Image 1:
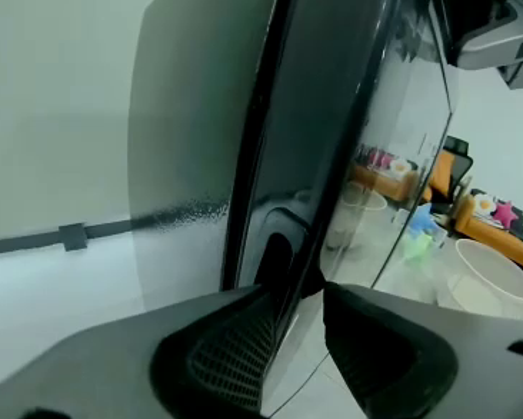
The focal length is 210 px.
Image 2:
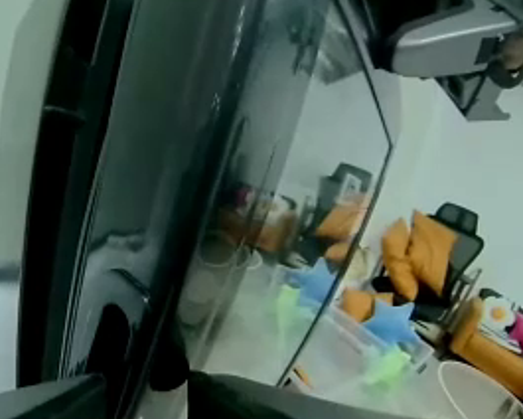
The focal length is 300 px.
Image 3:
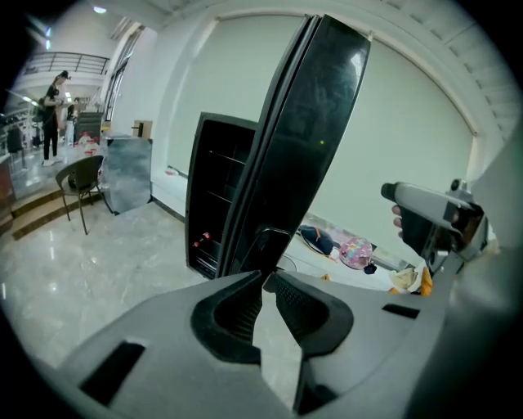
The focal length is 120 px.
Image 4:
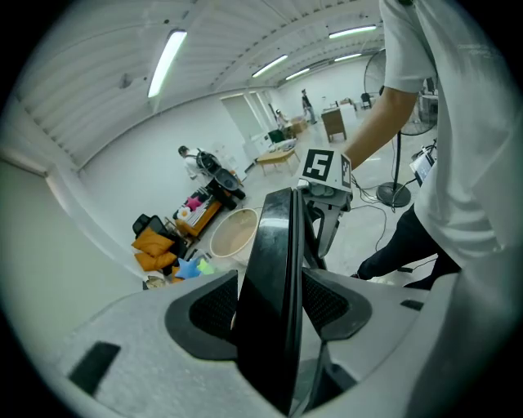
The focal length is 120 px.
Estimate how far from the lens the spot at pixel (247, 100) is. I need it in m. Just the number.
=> 3.86
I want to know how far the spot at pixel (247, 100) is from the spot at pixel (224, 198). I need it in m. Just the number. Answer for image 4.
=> 4.28
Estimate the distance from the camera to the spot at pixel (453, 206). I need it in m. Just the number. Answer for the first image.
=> 2.30
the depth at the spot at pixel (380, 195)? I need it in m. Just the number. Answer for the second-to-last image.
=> 0.83
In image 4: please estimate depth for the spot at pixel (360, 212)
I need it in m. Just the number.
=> 1.17
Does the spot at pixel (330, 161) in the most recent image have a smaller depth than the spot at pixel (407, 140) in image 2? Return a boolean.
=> true
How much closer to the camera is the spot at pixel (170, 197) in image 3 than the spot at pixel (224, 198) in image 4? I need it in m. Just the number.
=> 1.19
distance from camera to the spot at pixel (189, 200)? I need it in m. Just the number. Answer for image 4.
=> 2.58
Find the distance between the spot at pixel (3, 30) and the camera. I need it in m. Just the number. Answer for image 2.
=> 0.42
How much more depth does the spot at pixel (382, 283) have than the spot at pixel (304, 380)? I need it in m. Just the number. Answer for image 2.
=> 1.07
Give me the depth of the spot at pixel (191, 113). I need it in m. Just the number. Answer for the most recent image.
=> 2.45
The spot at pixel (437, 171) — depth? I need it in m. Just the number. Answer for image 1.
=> 1.74
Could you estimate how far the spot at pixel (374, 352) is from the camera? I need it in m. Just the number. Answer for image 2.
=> 1.70
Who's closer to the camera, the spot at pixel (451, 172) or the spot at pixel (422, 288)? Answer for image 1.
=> spot at pixel (422, 288)
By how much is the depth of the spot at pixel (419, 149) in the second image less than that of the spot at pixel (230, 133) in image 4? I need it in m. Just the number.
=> 1.15
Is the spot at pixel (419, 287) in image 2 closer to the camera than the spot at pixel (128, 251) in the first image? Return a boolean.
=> false
